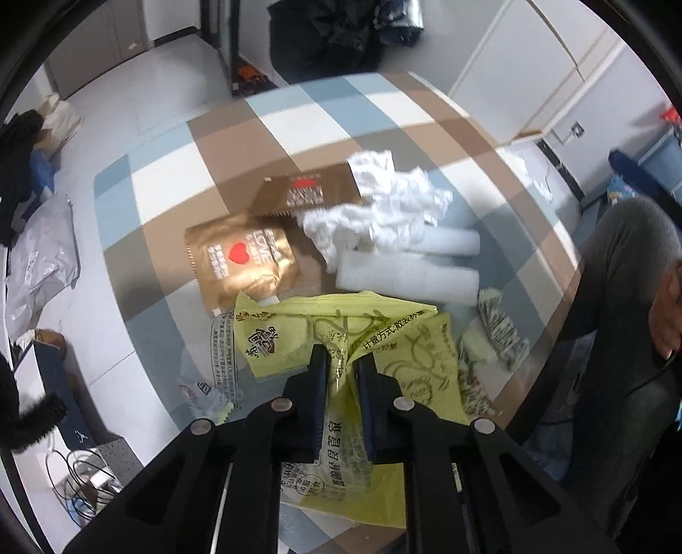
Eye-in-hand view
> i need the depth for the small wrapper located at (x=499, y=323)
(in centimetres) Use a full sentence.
The camera depth at the small wrapper located at (x=499, y=323) is 16.9cm.
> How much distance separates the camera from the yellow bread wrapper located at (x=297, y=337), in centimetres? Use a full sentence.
The distance between the lens and the yellow bread wrapper located at (x=297, y=337) is 12.1cm.
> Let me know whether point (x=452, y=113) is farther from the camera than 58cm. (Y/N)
N
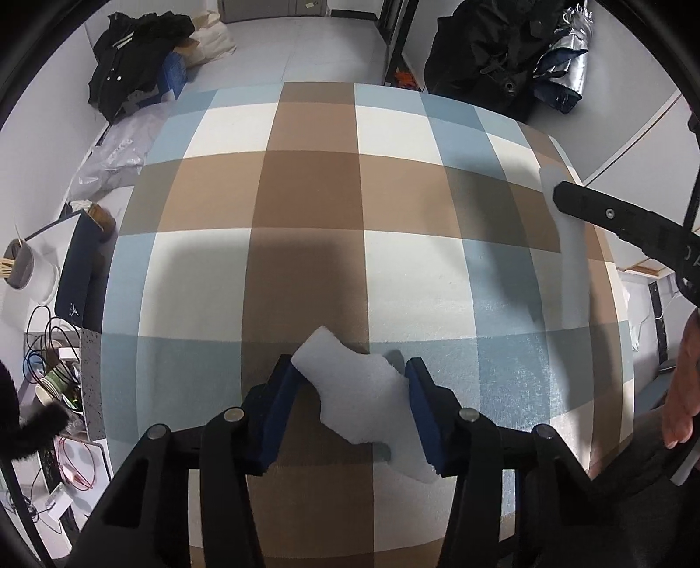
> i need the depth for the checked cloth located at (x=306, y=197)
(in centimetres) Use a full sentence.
The camera depth at the checked cloth located at (x=306, y=197) is 14.7cm.
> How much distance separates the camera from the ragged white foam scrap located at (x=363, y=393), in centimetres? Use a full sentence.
The distance between the lens and the ragged white foam scrap located at (x=363, y=393) is 10.9cm.
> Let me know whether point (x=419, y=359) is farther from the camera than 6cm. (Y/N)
Y
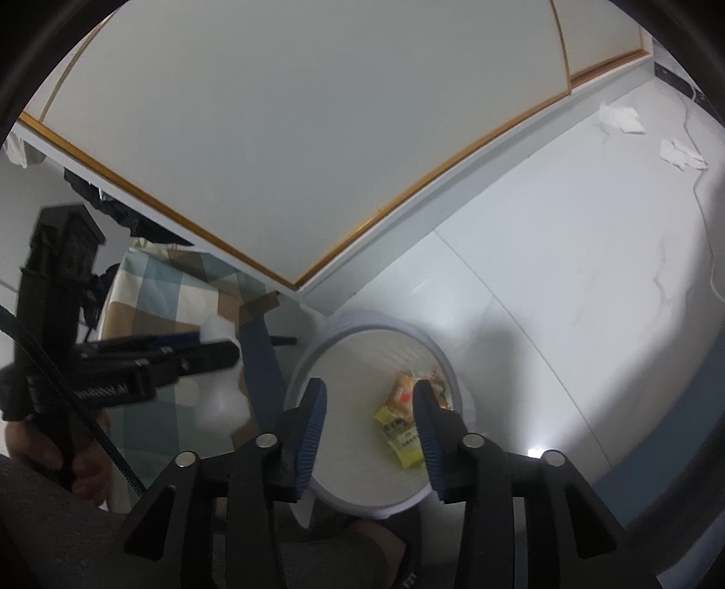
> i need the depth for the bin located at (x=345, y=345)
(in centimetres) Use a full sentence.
The camera depth at the bin located at (x=345, y=345) is 31.6cm.
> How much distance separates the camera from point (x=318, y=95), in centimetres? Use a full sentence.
The distance between the lens and point (x=318, y=95) is 26.2cm.
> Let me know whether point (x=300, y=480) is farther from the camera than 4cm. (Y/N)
Y
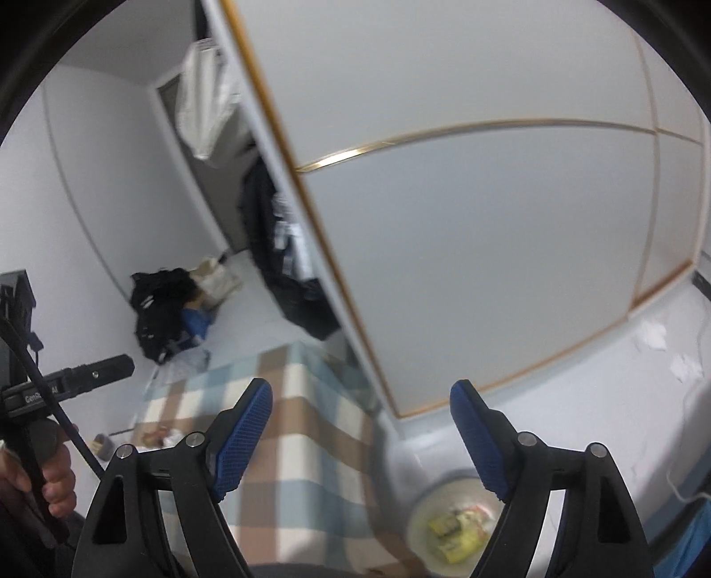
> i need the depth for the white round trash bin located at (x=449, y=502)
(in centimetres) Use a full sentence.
The camera depth at the white round trash bin located at (x=449, y=502) is 45.6cm.
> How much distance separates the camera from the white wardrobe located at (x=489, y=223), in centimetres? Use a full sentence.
The distance between the lens and the white wardrobe located at (x=489, y=223) is 33.4cm.
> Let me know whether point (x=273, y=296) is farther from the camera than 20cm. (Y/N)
Y
